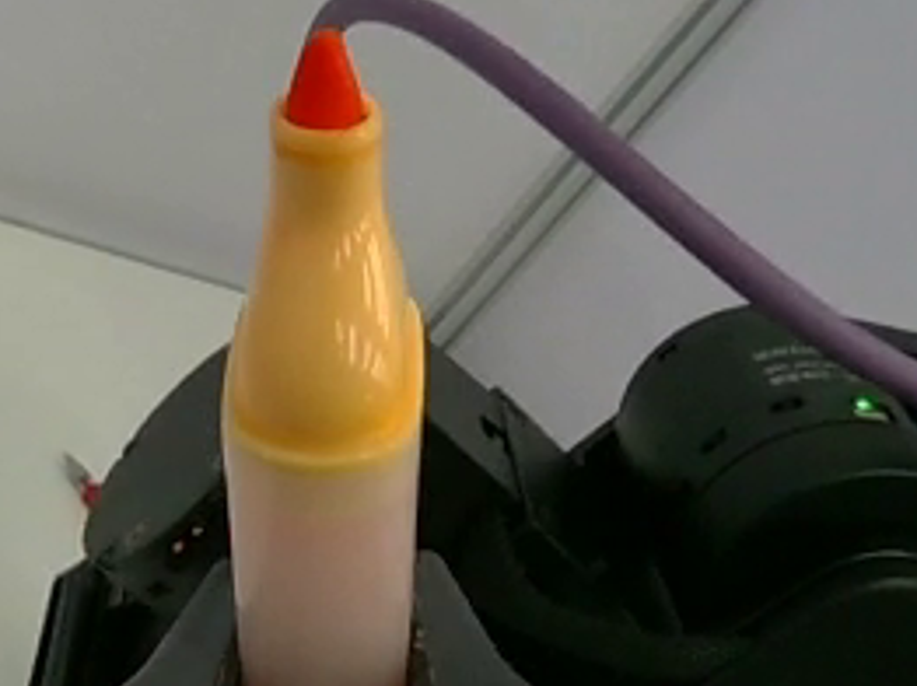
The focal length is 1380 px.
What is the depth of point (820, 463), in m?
0.228
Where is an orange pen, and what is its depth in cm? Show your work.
Pixel: (320, 498)
Endpoints: (230, 518), (415, 528)
Apparent size = √((415 - 230)² + (528 - 518)²) = 185 px
Real size ≈ 1.4 cm
Depth = focal length × real size / apparent size = 1380 × 1.4 / 185 = 10.4 cm
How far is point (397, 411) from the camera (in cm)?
9.6
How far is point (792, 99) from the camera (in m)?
0.960
